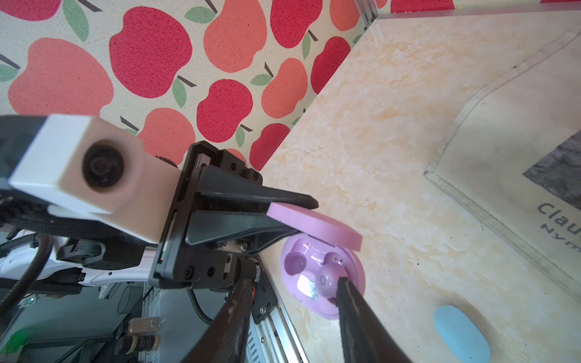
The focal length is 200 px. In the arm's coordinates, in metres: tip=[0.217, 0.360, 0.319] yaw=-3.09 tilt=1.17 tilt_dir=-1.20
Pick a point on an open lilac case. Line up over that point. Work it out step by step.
Open lilac case: pixel (291, 276)
Going straight down, the gripper lands at: (319, 295)
Offset right in the picture ≈ -0.021 m
Offset up in the picture ≈ 0.011 m
Picture right, in the arm's axes = (cos(yaw), sin(yaw)) = (cos(-3.09), sin(-3.09)) = (-0.999, -0.052)
Picture up, in the arm's axes = (-sin(yaw), cos(yaw)) = (0.052, -0.999)
Move = offset right · picture right + offset up · picture up = -0.021 · (-0.999, -0.052) + 0.011 · (0.052, -0.999) = (0.022, -0.010) m
New position = tip + move = (0.217, 0.360) + (0.022, -0.010) = (0.239, 0.350) m
Distance to move = √(0.022² + (-0.010)²) = 0.024 m
Already lined up (within 0.02 m)? 0.024 ≥ 0.02, so no
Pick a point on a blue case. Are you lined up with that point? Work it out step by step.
Blue case: pixel (460, 333)
Going straight down, the gripper lands at: (319, 295)
Offset right in the picture ≈ 0.045 m
Offset up in the picture ≈ -0.019 m
Picture right, in the arm's axes = (cos(yaw), sin(yaw)) = (cos(-3.09), sin(-3.09)) = (-0.999, -0.052)
Picture up, in the arm's axes = (-sin(yaw), cos(yaw)) = (0.052, -0.999)
Move = offset right · picture right + offset up · picture up = 0.045 · (-0.999, -0.052) + (-0.019) · (0.052, -0.999) = (-0.046, 0.017) m
New position = tip + move = (0.217, 0.360) + (-0.046, 0.017) = (0.171, 0.377) m
Distance to move = √((-0.046)² + 0.017²) = 0.049 m
Lined up (within 0.02 m)? 0.049 ≥ 0.02, so no
